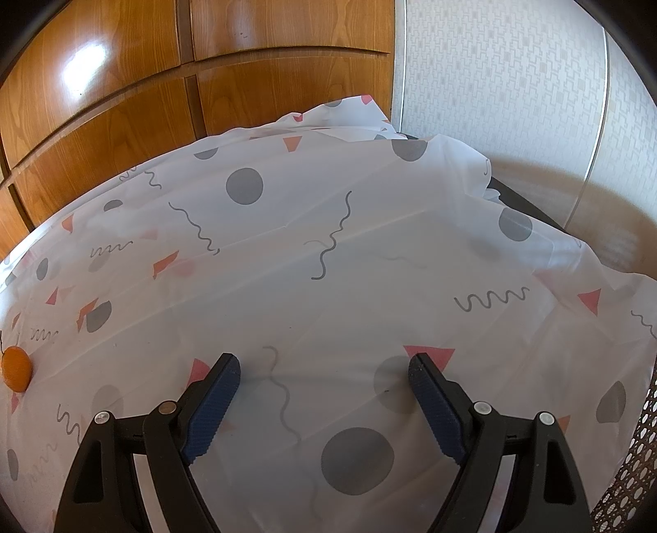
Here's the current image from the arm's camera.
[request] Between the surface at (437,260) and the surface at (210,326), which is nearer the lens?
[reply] The surface at (210,326).
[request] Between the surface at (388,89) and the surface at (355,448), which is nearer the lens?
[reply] The surface at (355,448).
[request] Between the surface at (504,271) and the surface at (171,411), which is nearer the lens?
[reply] The surface at (171,411).
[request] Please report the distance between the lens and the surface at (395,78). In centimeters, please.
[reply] 37.7 centimetres.
